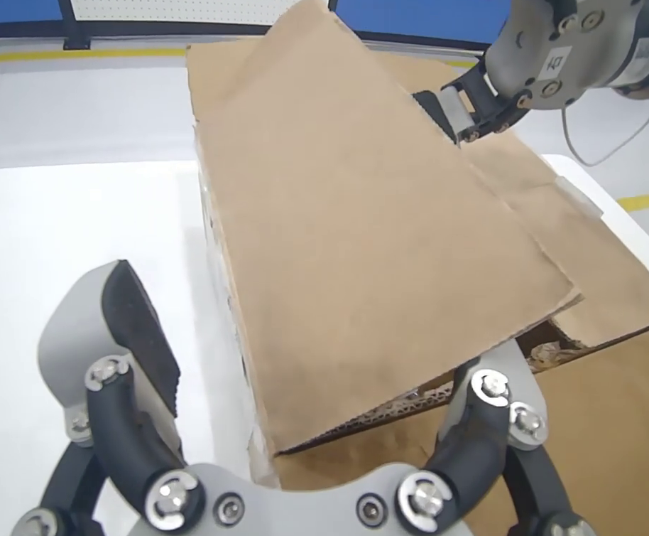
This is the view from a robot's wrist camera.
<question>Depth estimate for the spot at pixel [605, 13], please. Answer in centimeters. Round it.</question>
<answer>15</answer>
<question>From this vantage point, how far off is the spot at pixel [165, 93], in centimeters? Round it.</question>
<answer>163</answer>
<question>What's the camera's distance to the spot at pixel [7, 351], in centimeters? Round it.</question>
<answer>27</answer>
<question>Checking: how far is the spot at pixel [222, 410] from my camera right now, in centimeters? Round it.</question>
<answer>28</answer>
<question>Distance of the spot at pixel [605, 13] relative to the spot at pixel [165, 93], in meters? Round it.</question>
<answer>1.91</answer>
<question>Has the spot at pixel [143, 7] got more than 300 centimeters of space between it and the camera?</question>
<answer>Nope</answer>
